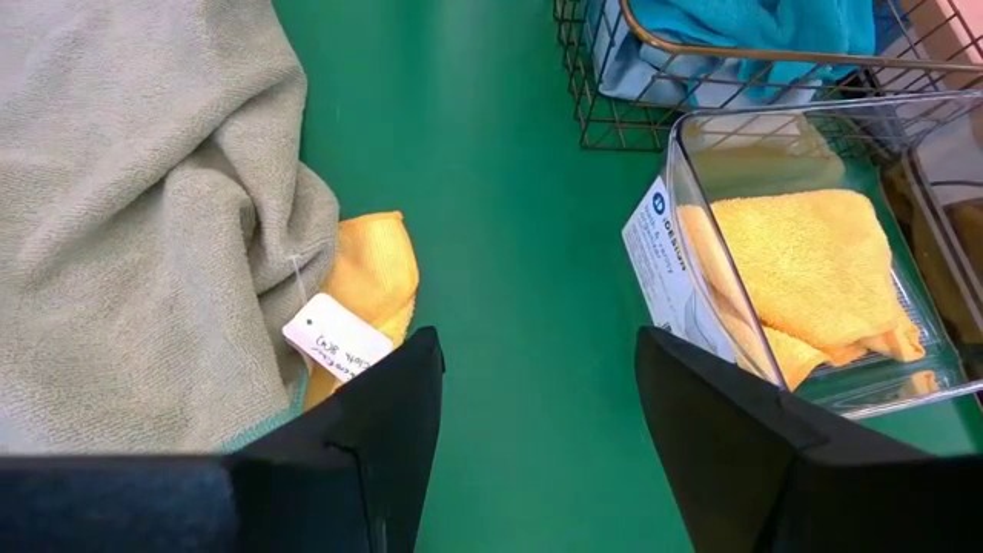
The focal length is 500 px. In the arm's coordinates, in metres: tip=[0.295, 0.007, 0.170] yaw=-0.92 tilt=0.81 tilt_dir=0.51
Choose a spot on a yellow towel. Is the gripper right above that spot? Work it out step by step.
Yellow towel: at (374, 278)
Going straight down, the gripper lands at: (460, 451)
Gap right in the image: about -0.054 m
Gap up in the image: about 0.086 m
Image right, in the arm's axes = (cos(yaw), sin(yaw)) = (cos(-0.92), sin(-0.92)) = (0.606, -0.796)
Image up, in the arm's axes = (-sin(yaw), cos(yaw)) = (0.796, 0.606)
Move = gap right * image right + gap up * image up = -0.054 * (0.606, -0.796) + 0.086 * (0.796, 0.606) = (0.036, 0.095) m
Target = tip + move = (0.295, 0.007) + (0.036, 0.095) = (0.331, 0.102) m
Distance to move = sqrt(0.036^2 + 0.095^2) = 0.102 m
Lined up (within 0.02 m)? 0.102 >= 0.02, so no
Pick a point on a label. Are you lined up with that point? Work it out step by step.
Label: at (326, 331)
Going straight down, the gripper lands at: (460, 451)
Gap right in the image: about -0.071 m
Gap up in the image: about 0.049 m
Image right, in the arm's axes = (cos(yaw), sin(yaw)) = (cos(-0.92), sin(-0.92)) = (0.606, -0.796)
Image up, in the arm's axes = (-sin(yaw), cos(yaw)) = (0.796, 0.606)
Move = gap right * image right + gap up * image up = -0.071 * (0.606, -0.796) + 0.049 * (0.796, 0.606) = (-0.004, 0.086) m
Target = tip + move = (0.295, 0.007) + (-0.004, 0.086) = (0.291, 0.093) m
Distance to move = sqrt((-0.004)^2 + 0.086^2) = 0.086 m
Lined up (within 0.02 m)? 0.086 >= 0.02, so no
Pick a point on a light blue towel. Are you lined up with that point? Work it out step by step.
Light blue towel: at (807, 25)
Going straight down, the gripper lands at: (460, 451)
Gap right in the image: about 0.212 m
Gap up in the image: about 0.259 m
Image right, in the arm's axes = (cos(yaw), sin(yaw)) = (cos(-0.92), sin(-0.92)) = (0.606, -0.796)
Image up, in the arm's axes = (-sin(yaw), cos(yaw)) = (0.796, 0.606)
Move = gap right * image right + gap up * image up = 0.212 * (0.606, -0.796) + 0.259 * (0.796, 0.606) = (0.335, -0.012) m
Target = tip + move = (0.295, 0.007) + (0.335, -0.012) = (0.630, -0.005) m
Distance to move = sqrt(0.335^2 + (-0.012)^2) = 0.335 m
Lined up (within 0.02 m)? 0.335 >= 0.02, so no
